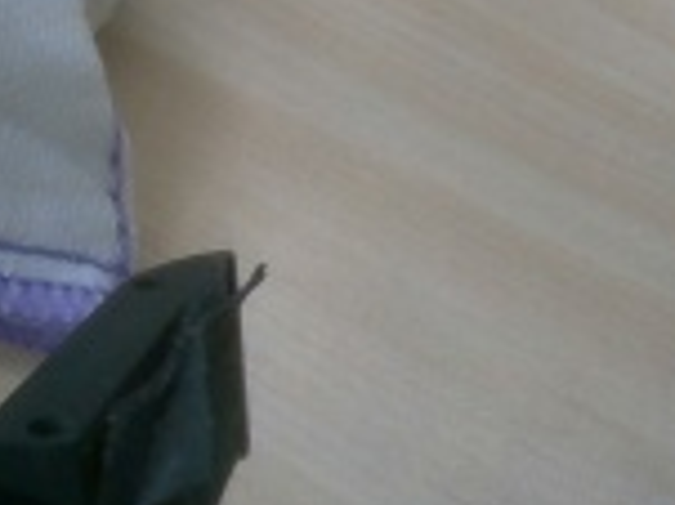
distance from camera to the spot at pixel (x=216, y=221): 6.4 inches.
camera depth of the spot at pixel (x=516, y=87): 6.5 inches.
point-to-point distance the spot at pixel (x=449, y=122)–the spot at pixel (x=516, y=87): 0.5 inches.
